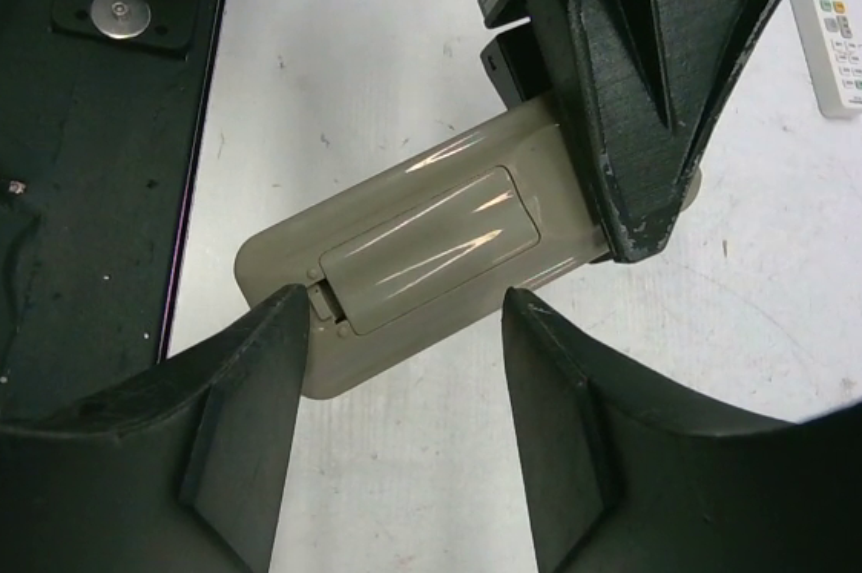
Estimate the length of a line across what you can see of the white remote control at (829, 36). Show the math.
Physical span ≈ 4.0 cm
Endpoints: (803, 44), (852, 30)
Span in pixels = √((852 − 803)² + (44 − 30)²) = 51 px
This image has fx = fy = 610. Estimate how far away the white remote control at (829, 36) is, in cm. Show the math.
Depth = focal length × physical span / span in pixels = 610 × 4.0 / 51 = 47.8 cm
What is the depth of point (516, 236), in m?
0.161
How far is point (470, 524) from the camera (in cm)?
31.4
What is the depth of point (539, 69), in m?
0.187
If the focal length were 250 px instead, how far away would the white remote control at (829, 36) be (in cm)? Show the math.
Depth = focal length × physical span / span in pixels = 250 × 4.0 / 51 = 19.6 cm
